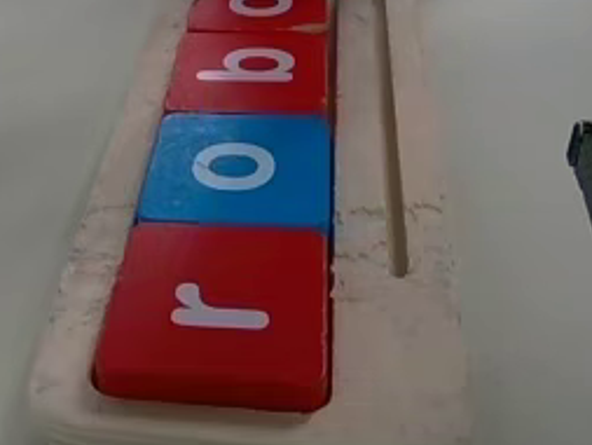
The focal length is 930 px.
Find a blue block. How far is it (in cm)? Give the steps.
Location: (253, 169)
Opposite edges: (149, 167), (330, 174)
Size in pixels = sqrt((330 - 149)^2 + (174 - 167)^2) = 181 px
True size ≈ 3.0 cm
Distance from the camera = focal length * true size / size in pixels = 930 * 3.0 / 181 = 15.4 cm
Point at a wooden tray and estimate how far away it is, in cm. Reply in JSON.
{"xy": [394, 425], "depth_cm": 11.6}
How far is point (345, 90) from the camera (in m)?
0.183
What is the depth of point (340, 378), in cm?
12.3
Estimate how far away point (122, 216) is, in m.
0.154
